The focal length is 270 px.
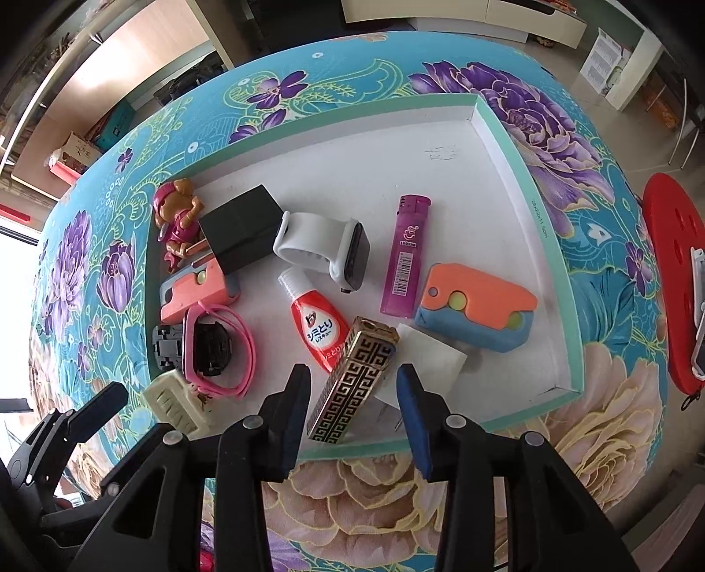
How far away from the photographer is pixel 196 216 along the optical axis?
0.182m

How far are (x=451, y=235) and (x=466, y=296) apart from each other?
0.162 feet

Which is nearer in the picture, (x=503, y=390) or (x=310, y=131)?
(x=503, y=390)

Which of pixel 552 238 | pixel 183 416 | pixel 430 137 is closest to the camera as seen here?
pixel 552 238

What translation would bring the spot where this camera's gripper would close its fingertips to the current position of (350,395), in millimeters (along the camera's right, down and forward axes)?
(-1, 10, 1)

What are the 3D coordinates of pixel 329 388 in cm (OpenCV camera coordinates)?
(-1.1, 4.3, 13.1)

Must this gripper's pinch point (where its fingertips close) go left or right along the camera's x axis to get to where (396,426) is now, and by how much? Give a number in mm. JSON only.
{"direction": "right", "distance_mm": 27}

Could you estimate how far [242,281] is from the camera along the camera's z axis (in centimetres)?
18.5

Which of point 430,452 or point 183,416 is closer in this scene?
point 430,452

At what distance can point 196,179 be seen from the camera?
0.649ft

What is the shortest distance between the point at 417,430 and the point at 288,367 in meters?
0.113

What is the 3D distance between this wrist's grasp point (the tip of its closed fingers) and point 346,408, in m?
0.020

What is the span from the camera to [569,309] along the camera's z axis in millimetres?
125

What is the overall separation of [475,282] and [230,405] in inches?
7.24

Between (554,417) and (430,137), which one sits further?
(430,137)

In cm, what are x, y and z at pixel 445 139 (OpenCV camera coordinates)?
(7.5, -13.1, 17.7)

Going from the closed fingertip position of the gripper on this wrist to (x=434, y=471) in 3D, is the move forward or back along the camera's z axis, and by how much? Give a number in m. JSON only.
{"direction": "back", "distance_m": 0.068}

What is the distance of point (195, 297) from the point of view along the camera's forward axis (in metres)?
0.168

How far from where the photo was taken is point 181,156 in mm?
221

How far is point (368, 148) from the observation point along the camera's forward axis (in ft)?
0.608

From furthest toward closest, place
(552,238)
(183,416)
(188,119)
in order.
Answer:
(188,119)
(183,416)
(552,238)

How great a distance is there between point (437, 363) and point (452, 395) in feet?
0.124

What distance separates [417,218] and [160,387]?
0.210 m

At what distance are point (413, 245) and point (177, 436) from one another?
15.2cm

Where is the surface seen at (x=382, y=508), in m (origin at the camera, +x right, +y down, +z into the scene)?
(0.022, 0.141, 0.145)

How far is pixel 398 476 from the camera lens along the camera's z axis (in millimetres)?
149

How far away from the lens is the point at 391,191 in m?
0.177
